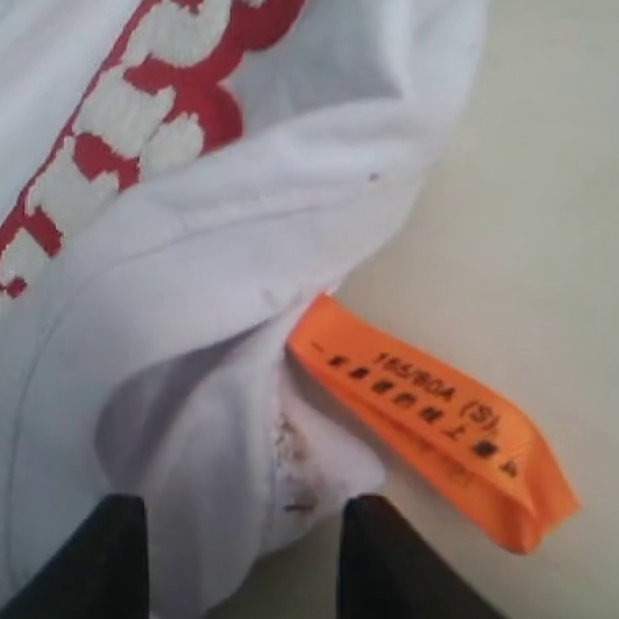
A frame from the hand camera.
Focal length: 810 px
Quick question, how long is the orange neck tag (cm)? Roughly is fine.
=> 6
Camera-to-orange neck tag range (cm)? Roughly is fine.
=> 12
